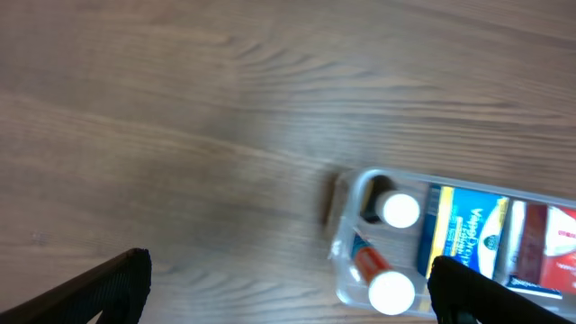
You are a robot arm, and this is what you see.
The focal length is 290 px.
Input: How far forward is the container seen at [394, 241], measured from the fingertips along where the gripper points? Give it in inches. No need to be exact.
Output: 9 inches
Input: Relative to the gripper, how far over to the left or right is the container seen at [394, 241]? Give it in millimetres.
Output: 135 millimetres right
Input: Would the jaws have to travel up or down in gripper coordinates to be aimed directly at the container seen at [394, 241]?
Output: down
